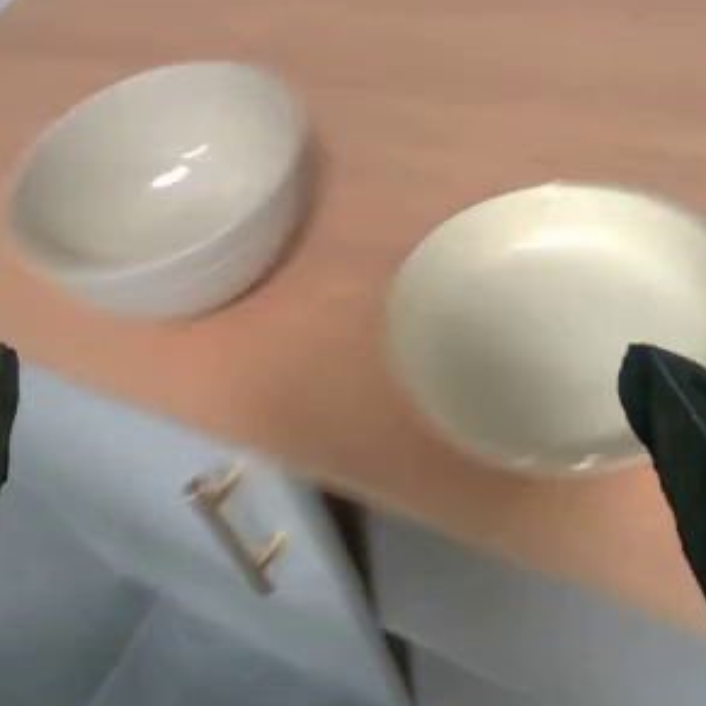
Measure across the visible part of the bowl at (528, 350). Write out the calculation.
True span ≈ 15.0 cm
Edges: (432, 424), (703, 219)
Apparent span = √((703 − 432)² + (424 − 219)²) = 340 px
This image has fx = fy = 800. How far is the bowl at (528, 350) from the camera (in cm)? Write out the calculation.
Distance from the camera = focal length × true span ÷ apparent span = 800 × 15.0 ÷ 340 = 35.3 cm
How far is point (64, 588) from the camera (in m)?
0.991
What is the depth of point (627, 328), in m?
0.354
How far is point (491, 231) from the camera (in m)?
0.398
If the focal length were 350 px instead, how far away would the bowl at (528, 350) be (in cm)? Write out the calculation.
Distance from the camera = focal length × true span ÷ apparent span = 350 × 15.0 ÷ 340 = 15.4 cm
